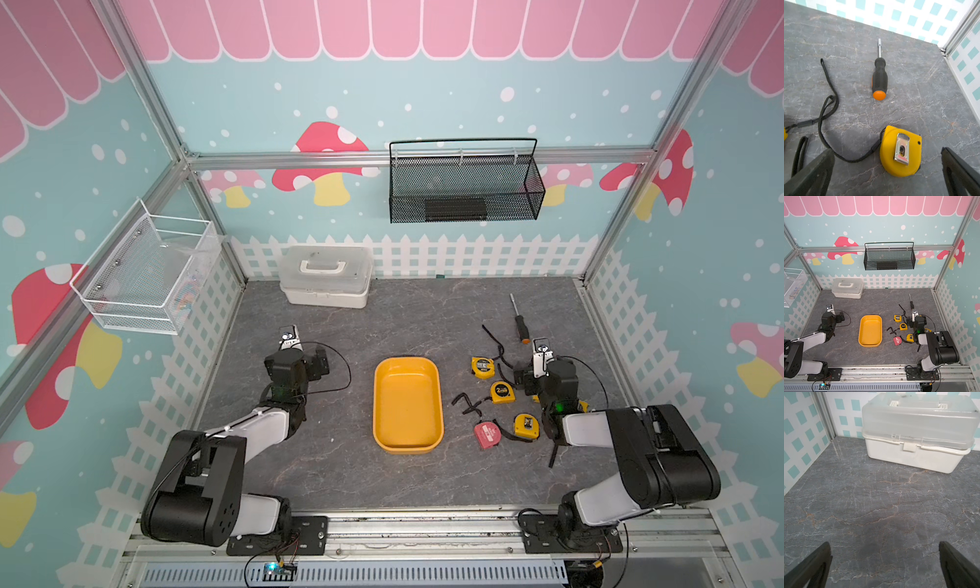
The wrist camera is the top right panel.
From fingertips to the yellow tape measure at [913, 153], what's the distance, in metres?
0.065 m
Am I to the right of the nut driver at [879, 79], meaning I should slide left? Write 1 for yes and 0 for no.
1
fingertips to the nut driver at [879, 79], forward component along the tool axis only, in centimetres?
12.0 cm
